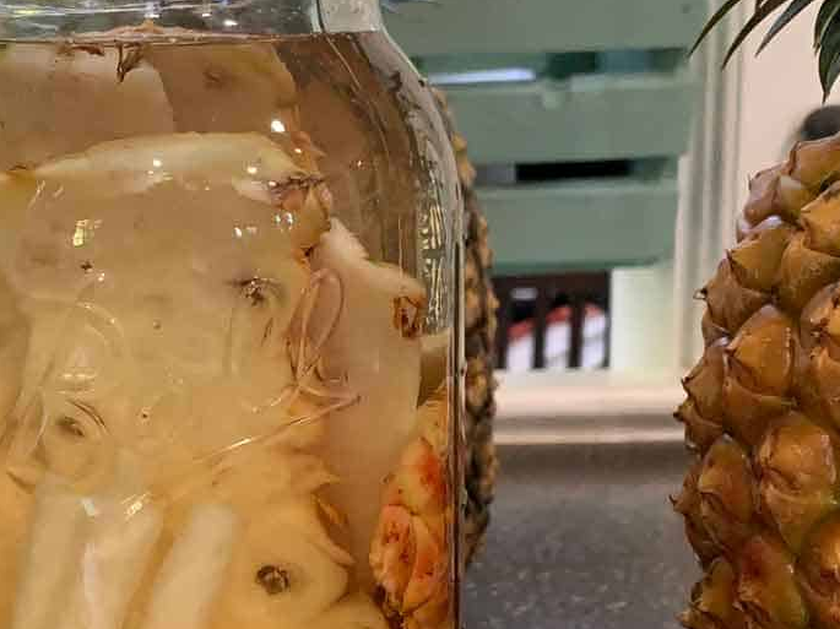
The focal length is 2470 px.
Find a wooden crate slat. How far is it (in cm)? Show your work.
Pixel: (548, 11)
Edges: (383, 16), (706, 1)
Size in pixels = √((706 − 383)² + (16 − 1)²) = 323 px
True size ≈ 11.4 cm
Distance from the camera = focal length × true size / size in pixels = 2470 × 11.4 / 323 = 87.2 cm
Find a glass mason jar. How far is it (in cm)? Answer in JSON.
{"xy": [178, 477], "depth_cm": 45.6}
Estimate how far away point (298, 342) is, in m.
0.459
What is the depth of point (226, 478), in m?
0.456
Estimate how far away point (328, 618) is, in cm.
46.3
